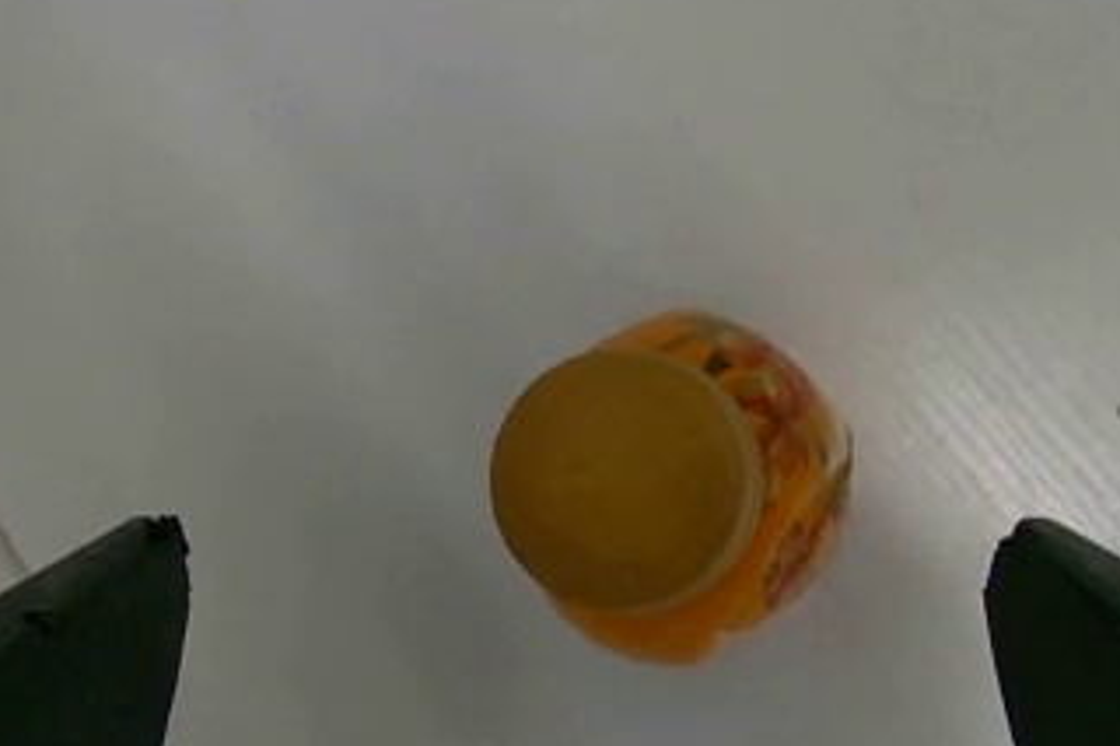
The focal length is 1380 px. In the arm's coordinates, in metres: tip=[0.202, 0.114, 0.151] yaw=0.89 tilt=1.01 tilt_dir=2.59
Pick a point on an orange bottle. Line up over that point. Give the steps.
Orange bottle: at (673, 464)
Going straight down, the gripper lands at: (663, 556)
Error right in the image ≈ 0.002 m
Error up in the image ≈ 0.013 m
Image right, in the arm's axes = (cos(yaw), sin(yaw)) = (cos(0.89), sin(0.89)) = (0.629, 0.777)
Image up, in the arm's axes = (-sin(yaw), cos(yaw)) = (-0.777, 0.629)
Move = error right * image right + error up * image up = 0.002 * (0.629, 0.777) + 0.013 * (-0.777, 0.629) = (-0.009, 0.010) m
Target = tip + move = (0.202, 0.114) + (-0.009, 0.010) = (0.193, 0.124) m
Length of the move = sqrt((-0.009)^2 + 0.010^2) = 0.013 m
Lined up before moving (within 0.02 m)? 0.013 < 0.02, so yes
